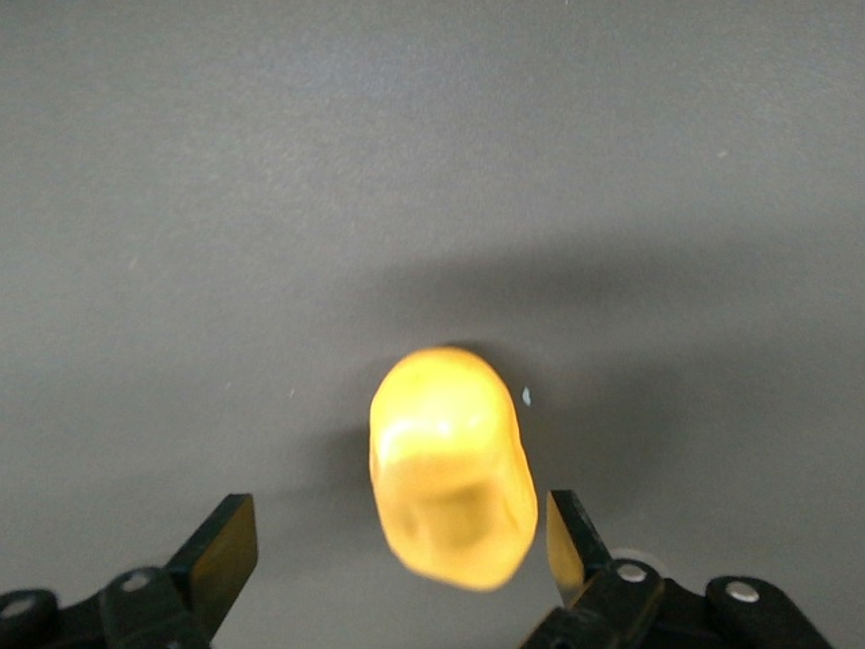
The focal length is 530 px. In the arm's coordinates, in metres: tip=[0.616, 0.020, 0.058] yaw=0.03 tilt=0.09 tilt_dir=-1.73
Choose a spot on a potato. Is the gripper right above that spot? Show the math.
Potato: pixel (452, 467)
Going straight down, the gripper lands at: (405, 514)
Error right in the picture ≈ 0.016 m
Error up in the picture ≈ 0.018 m
Picture right, in the arm's axes = (cos(yaw), sin(yaw)) = (cos(0.03), sin(0.03)) = (1.000, 0.030)
Picture up, in the arm's axes = (-sin(yaw), cos(yaw)) = (-0.030, 1.000)
Move = error right × picture right + error up × picture up = 0.016 × (1.000, 0.030) + 0.018 × (-0.030, 1.000) = (0.015, 0.018) m
New position = tip + move = (0.616, 0.020) + (0.015, 0.018) = (0.631, 0.038) m
Length of the move = √(0.015² + 0.018²) = 0.023 m
Lined up (within 0.02 m)? 0.023 ≥ 0.02, so no
